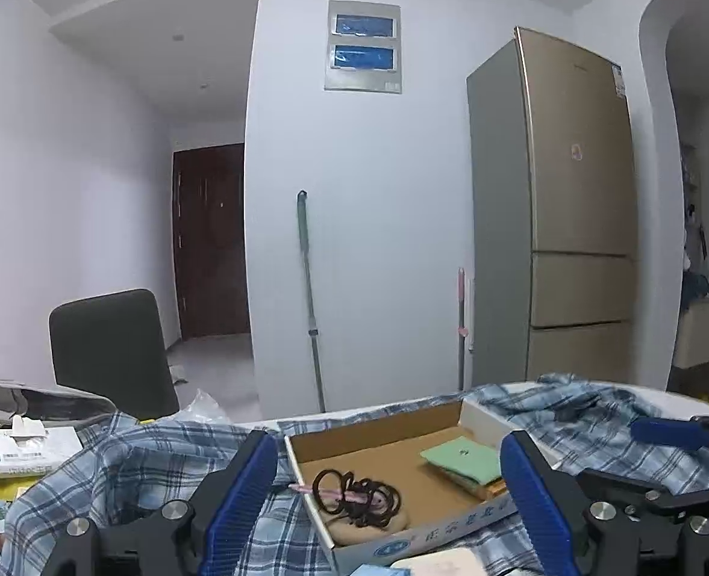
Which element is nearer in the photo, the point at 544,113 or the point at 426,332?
the point at 544,113

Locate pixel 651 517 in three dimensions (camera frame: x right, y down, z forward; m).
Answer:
(0.123, 0.092, 0.094)

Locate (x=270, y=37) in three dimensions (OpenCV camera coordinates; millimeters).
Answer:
(-391, -1111, 1328)

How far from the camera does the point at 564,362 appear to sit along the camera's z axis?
3.686 feet

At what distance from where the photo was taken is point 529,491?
8.0 cm

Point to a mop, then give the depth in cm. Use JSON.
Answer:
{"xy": [308, 292], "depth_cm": 145.7}

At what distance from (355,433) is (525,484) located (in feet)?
1.154

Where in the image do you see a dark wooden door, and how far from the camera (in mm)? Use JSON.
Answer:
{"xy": [209, 238], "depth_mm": 3877}

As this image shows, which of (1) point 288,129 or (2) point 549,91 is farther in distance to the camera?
(1) point 288,129

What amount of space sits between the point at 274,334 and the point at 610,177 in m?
1.430

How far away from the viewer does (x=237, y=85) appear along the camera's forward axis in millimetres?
2854

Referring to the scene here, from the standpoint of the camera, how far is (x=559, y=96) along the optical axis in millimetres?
1005

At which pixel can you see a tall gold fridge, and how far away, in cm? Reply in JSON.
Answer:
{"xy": [576, 201], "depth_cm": 105.9}

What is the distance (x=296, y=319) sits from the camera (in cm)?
147.3

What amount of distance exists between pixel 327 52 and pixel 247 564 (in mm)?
1691

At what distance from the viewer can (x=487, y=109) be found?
1287 millimetres

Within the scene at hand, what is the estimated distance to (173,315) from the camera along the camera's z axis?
3.784 metres

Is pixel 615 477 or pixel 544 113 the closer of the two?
pixel 615 477

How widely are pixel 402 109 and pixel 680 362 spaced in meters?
1.860

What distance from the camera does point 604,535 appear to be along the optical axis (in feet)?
0.169
